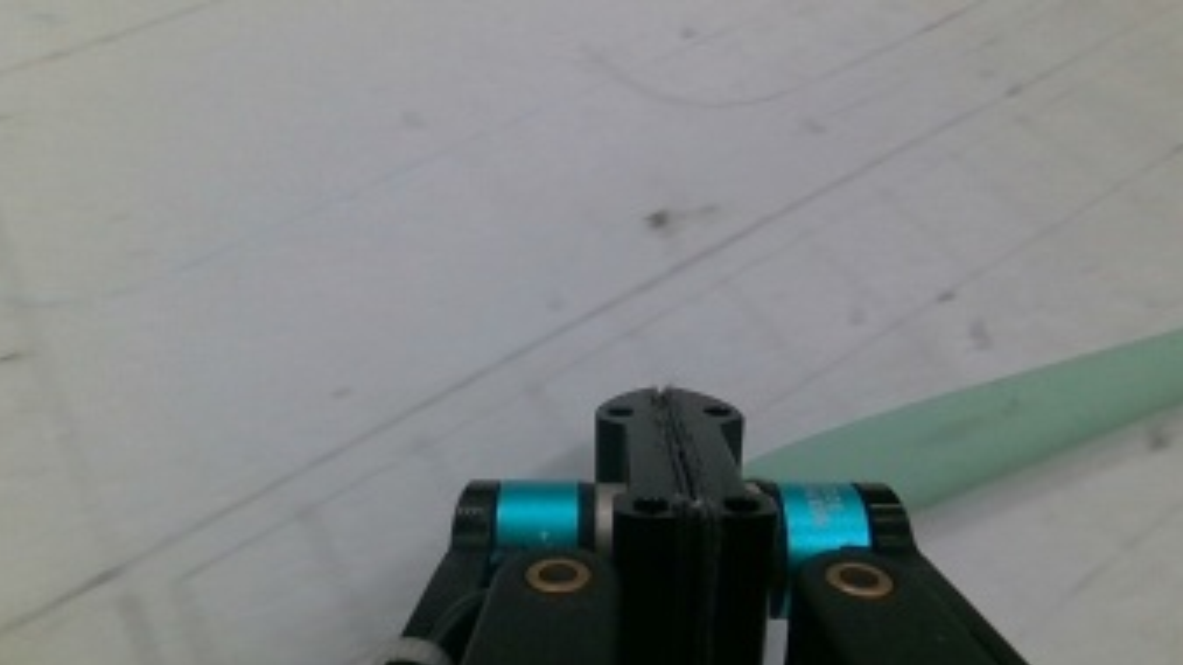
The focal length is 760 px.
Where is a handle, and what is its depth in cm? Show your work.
Pixel: (1051, 400)
Endpoints: (1034, 370), (1059, 451)
Size in the image = sqrt((1059 - 1034)^2 + (451 - 370)^2) = 85 px
Physical size ≈ 1.4 cm
Distance from the camera = focal length * physical size / size in the image = 760 * 1.4 / 85 = 12.5 cm
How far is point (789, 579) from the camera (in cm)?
7.3
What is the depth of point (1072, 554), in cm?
11.0
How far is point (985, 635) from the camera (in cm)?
6.4
